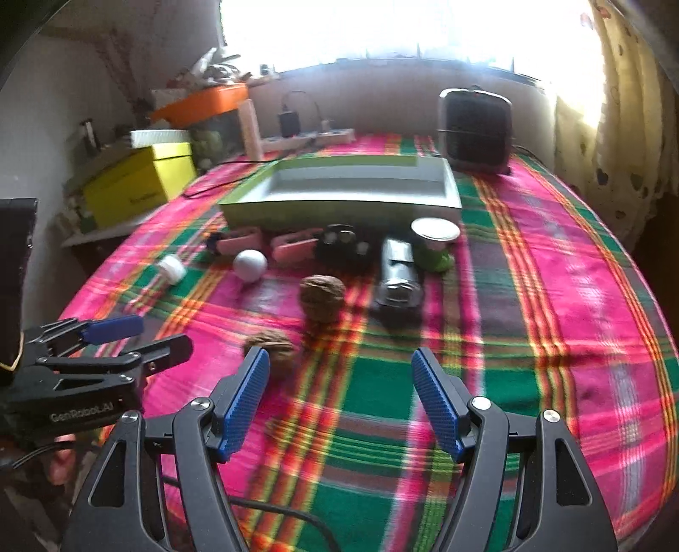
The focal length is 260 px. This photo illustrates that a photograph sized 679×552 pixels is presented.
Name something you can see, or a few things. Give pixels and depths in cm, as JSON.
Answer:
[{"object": "open box", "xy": [340, 207], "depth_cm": 22.2}]

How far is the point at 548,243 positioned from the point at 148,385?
1.222 ft

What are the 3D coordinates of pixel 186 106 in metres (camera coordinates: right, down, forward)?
(-0.387, -0.459, 0.472)

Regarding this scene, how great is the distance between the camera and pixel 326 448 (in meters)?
0.109

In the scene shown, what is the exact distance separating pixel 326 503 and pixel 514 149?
0.735 meters

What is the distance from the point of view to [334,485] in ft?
0.311

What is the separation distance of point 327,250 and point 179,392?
0.149 m

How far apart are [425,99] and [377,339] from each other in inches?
26.76

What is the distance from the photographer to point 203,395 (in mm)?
136

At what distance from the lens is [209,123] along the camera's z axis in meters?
0.530

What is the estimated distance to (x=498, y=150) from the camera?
0.296m

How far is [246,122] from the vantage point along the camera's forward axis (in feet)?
1.462

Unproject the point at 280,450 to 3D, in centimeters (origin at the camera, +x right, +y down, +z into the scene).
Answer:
(-2.9, 8.3, 11.0)

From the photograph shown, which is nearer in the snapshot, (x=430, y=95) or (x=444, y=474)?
(x=444, y=474)

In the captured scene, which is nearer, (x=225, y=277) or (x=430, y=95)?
(x=225, y=277)

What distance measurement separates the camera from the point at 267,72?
0.578 metres

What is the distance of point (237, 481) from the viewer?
0.096m

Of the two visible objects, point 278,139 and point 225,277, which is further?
point 278,139
